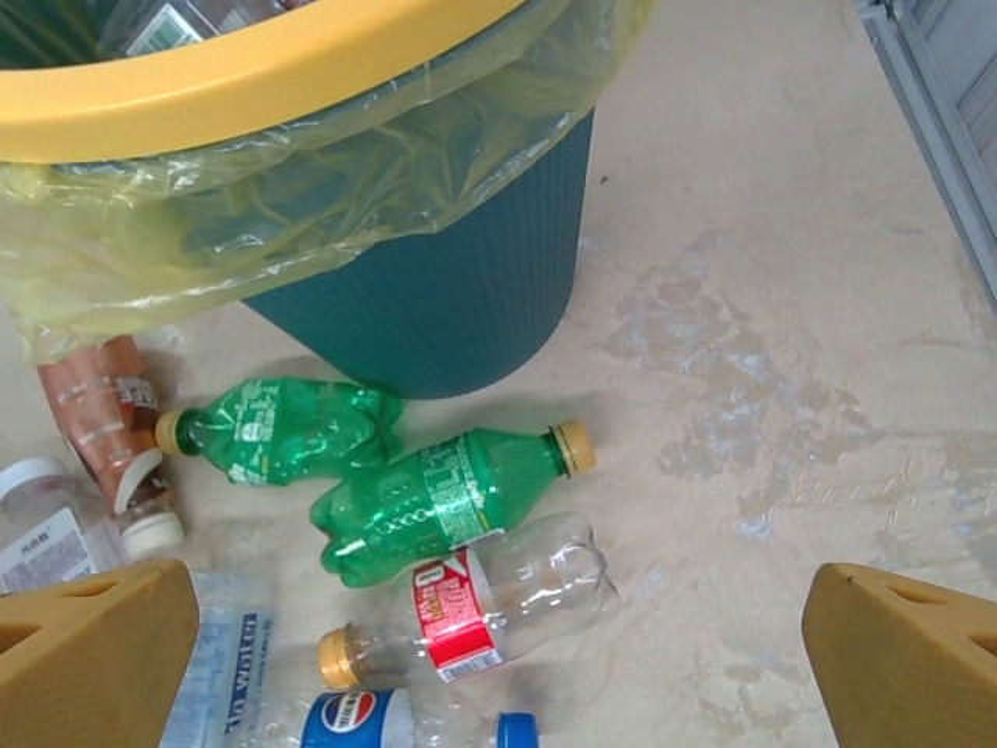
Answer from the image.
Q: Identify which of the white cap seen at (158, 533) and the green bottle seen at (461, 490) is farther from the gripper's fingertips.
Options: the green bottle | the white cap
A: the white cap
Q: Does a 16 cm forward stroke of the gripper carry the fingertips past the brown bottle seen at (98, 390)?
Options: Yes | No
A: No
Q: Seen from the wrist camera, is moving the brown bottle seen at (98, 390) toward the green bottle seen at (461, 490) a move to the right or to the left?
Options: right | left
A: right
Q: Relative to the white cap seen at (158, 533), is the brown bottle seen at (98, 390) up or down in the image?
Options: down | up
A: up
